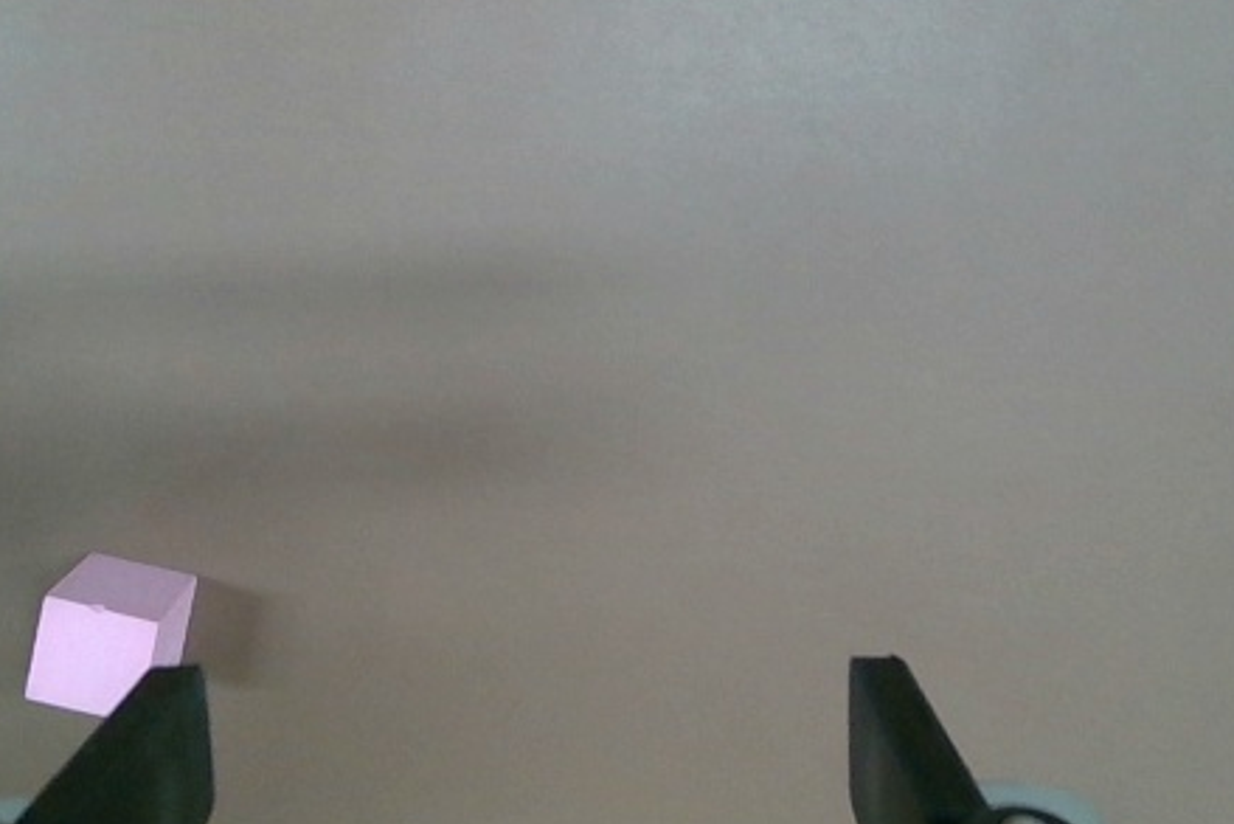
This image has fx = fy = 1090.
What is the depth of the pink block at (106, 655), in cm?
57.7
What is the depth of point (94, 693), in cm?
56.4
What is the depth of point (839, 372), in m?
0.607
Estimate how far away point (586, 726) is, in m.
0.641
